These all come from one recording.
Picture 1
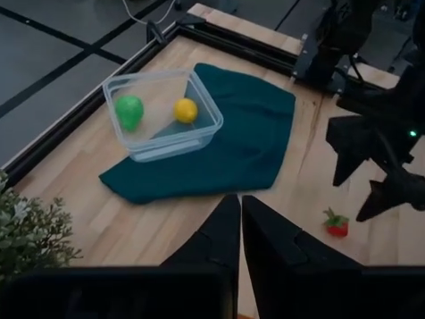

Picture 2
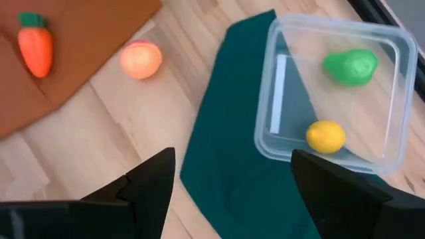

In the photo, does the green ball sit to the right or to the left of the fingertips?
Right.
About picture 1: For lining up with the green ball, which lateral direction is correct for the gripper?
Left.
